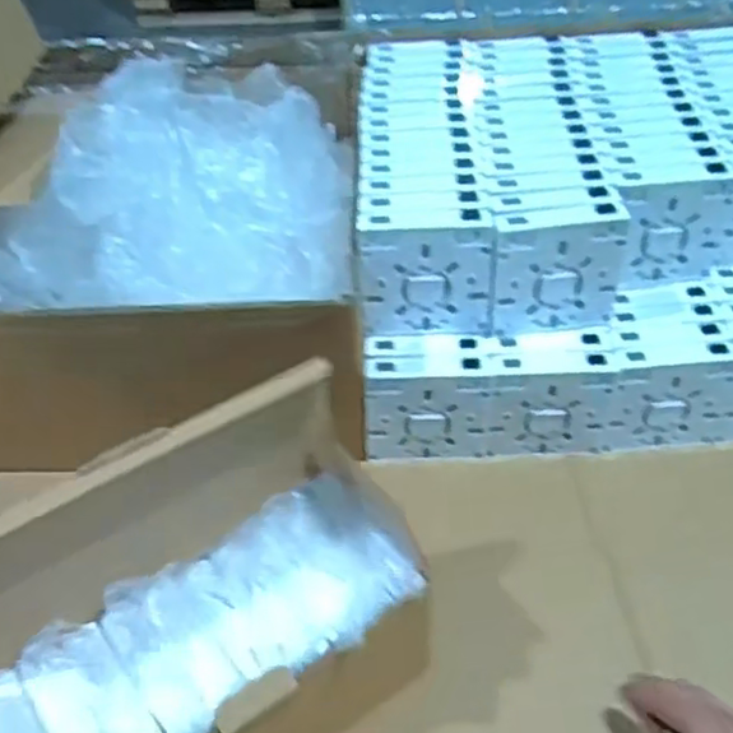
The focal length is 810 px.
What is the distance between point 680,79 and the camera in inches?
25.81

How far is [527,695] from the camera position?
0.456m

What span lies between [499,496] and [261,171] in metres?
0.310

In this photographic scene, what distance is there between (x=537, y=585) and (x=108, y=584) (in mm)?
261

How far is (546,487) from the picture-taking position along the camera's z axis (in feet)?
1.928

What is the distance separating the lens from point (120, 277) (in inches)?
21.73

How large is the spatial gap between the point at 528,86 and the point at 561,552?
36.7 centimetres

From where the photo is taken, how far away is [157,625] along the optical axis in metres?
0.405

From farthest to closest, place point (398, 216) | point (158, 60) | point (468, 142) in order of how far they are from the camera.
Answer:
point (158, 60)
point (468, 142)
point (398, 216)

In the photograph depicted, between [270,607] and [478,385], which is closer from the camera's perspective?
[270,607]

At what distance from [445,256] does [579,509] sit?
0.677 feet

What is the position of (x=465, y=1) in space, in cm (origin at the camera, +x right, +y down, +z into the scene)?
(31.0, -112.3, 259.1)

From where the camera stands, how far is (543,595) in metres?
0.504

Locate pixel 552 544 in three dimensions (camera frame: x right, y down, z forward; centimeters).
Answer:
(12.6, 12.1, 53.7)

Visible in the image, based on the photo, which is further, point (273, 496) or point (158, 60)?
point (158, 60)

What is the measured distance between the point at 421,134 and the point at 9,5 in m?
0.324

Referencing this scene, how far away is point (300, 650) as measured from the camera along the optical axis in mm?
386

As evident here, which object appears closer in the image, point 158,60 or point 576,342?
point 576,342

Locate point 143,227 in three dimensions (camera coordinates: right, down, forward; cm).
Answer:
(-15.0, -9.3, 56.1)

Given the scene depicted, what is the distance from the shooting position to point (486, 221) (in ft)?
1.722

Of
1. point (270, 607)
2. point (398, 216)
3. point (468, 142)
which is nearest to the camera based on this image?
point (270, 607)

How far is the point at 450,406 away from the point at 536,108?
0.241 meters

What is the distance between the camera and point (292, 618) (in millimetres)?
401
